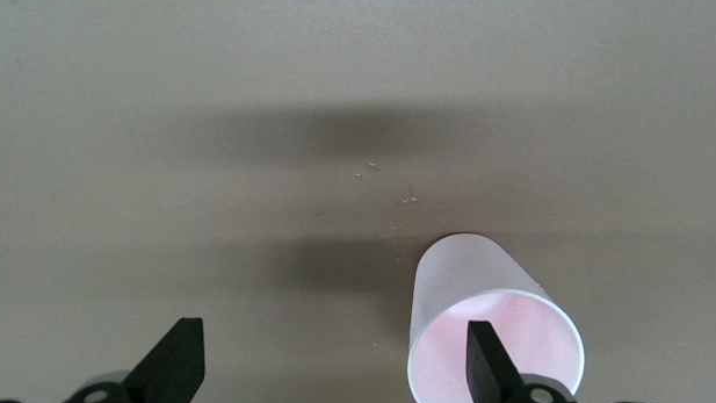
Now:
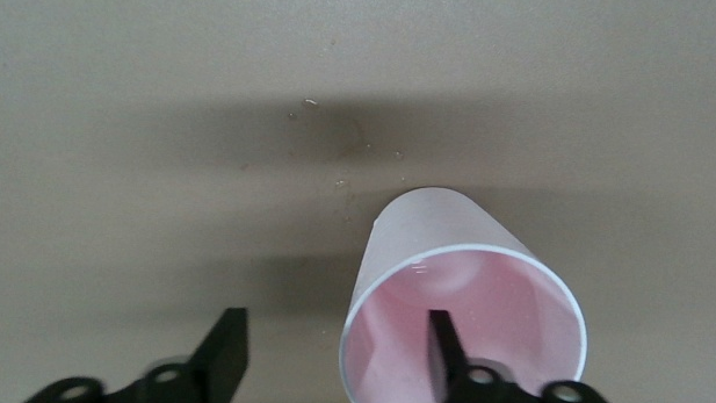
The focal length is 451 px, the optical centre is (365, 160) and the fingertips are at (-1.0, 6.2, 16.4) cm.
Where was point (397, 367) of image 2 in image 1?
[440, 372]
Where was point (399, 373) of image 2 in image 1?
[441, 377]
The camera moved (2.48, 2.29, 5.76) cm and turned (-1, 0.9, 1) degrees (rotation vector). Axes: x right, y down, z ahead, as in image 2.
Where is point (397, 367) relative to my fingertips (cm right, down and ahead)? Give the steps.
In image 1: (440, 372)
Lens distortion: small
Corrected for the turn = (440, 372) rotated by (1, -0.9, -1) degrees = (436, 361)
Disparity in x = 436 - 397 = 39 px
Pixels from centre = 436 - 365 = 71 px
Depth = (focal length * move right - pixels from centre * move ahead) / disparity = (451 * 2.48 - 71 * 5.76) / 39 = (1118.48 - 408.96) / 39 = 709.52 / 39 = 18.2 cm
Right of the camera = (x - centre x) * depth / focal length = (397 - 365) * 18.2 / 451 = 1.3 cm
Down from the camera = (y - centre y) * depth / focal length = (367 - 160) * 18.2 / 451 = 8.4 cm
From the fingertips = (right, down, depth) - fingertips = (1.3, 8.4, 18.2) - (-1.0, 6.2, 16.4) = (2.3, 2.2, 1.8) cm
If I closed now, would that point be between the fingertips? no
